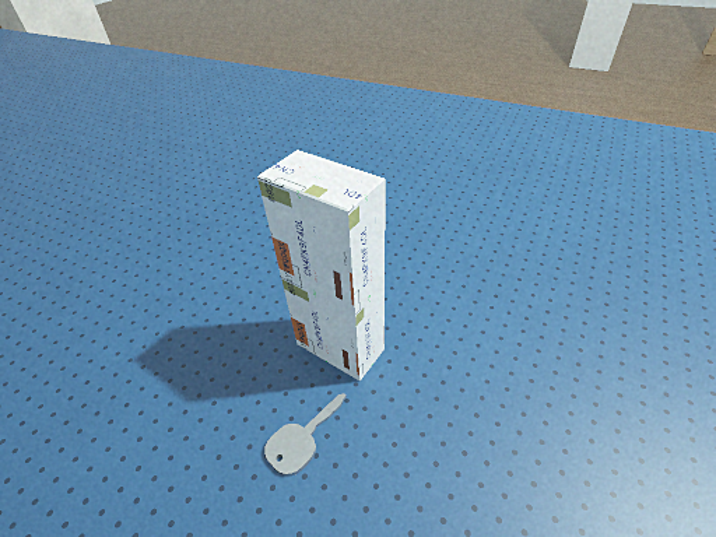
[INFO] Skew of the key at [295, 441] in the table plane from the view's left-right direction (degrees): 47
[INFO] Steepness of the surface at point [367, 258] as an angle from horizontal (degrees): 90
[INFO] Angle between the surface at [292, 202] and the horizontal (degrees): 90
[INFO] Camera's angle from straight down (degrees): 46
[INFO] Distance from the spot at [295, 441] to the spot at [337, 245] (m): 0.13
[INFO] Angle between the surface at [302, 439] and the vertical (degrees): 89
